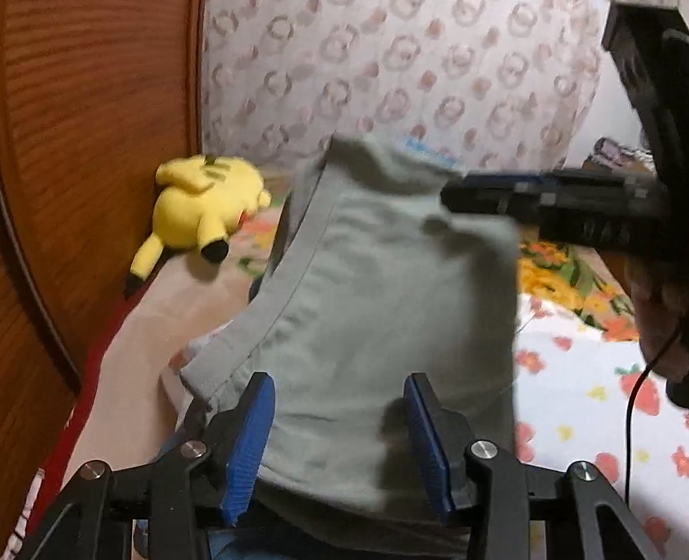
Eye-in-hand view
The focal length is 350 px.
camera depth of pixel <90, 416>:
40.7 cm
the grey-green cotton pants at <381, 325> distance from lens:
15.1 cm
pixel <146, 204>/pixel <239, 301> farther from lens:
Pixel <146, 204>
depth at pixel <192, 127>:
93.4 cm
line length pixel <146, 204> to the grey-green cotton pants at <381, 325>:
82.4 cm
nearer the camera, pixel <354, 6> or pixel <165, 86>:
Pixel <165, 86>
